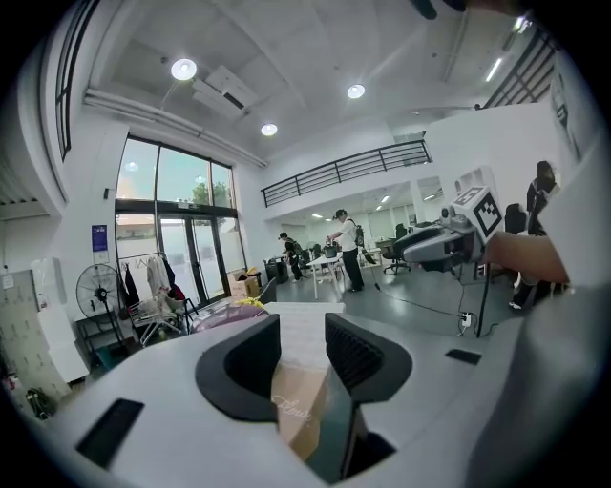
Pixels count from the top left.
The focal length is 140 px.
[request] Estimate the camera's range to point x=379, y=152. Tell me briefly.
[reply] From the lens, point x=379, y=152 is about 3.95 m away.
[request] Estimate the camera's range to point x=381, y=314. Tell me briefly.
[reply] From the lens, point x=381, y=314 is about 1.80 m away.
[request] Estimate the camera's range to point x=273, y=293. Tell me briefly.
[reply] From the lens, point x=273, y=293 is about 1.72 m away.
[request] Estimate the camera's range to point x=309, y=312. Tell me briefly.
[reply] From the lens, point x=309, y=312 is about 0.88 m away.
